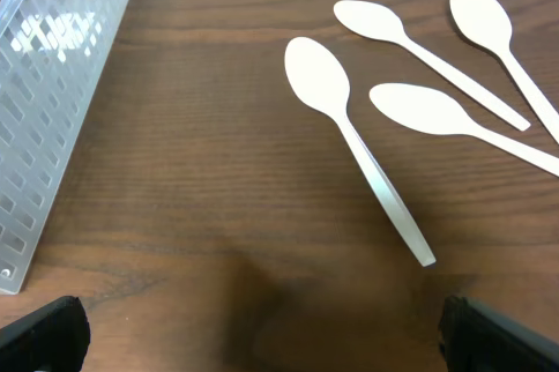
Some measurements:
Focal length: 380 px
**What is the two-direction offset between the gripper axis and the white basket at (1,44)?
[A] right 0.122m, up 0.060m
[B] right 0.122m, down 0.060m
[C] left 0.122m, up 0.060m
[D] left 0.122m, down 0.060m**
C

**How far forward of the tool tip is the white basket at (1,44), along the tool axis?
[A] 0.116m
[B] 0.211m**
A

